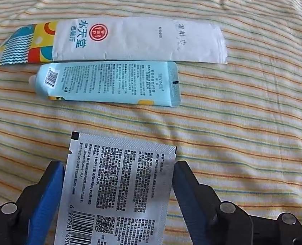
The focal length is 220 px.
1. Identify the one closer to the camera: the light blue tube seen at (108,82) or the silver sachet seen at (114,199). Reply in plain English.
The silver sachet is closest.
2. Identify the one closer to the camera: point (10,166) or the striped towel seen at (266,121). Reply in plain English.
Point (10,166) is closest.
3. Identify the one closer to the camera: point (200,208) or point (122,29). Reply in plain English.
Point (200,208) is closest.
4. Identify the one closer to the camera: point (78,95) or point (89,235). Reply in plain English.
Point (89,235) is closest.
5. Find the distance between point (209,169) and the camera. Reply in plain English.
It's about 132 mm away.
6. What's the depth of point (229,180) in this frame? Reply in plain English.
Somewhere near 129 mm.
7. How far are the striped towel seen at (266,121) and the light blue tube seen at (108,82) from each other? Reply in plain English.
117 mm
